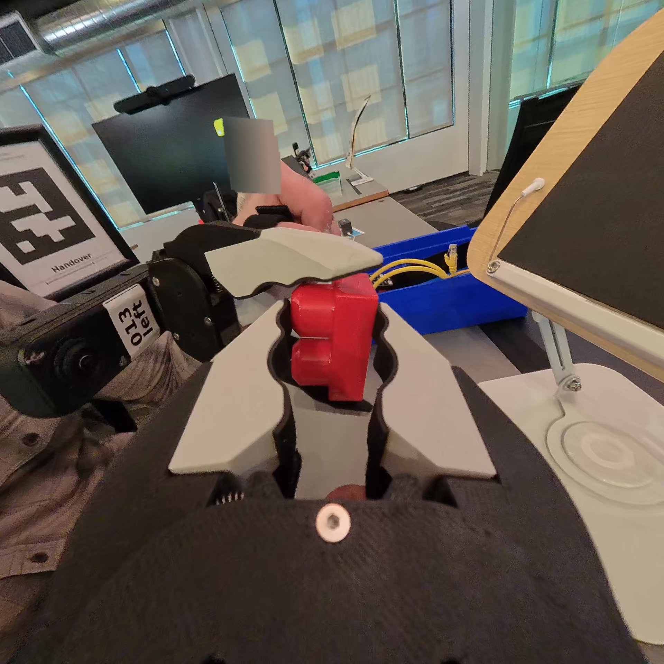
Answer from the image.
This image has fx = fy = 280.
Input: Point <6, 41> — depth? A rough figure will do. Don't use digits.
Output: three hundred one centimetres
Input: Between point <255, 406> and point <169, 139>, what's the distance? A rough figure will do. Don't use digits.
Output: four hundred fifteen centimetres
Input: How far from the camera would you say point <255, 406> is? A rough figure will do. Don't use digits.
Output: eight centimetres
